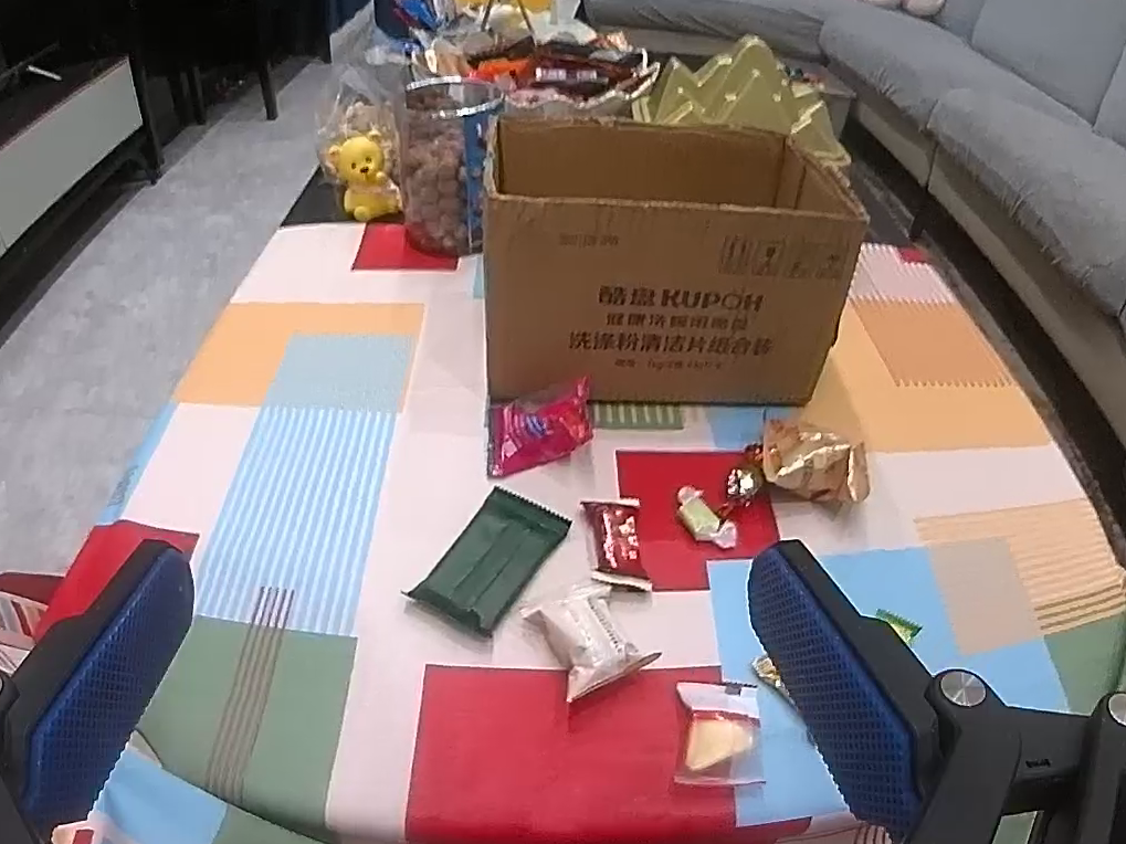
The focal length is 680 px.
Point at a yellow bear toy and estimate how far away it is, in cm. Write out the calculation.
Location: (358, 161)
Edges: (350, 137), (376, 219)
Size in the image = √((376 − 350)² + (219 − 137)²) = 86 px
True size ≈ 8.5 cm
Distance from the camera = focal length × true size / size in the image = 680 × 8.5 / 86 = 67.2 cm
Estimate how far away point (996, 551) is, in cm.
33.0
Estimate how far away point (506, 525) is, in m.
0.37
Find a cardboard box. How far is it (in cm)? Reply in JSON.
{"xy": [684, 266], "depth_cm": 37.9}
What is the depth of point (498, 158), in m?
0.46
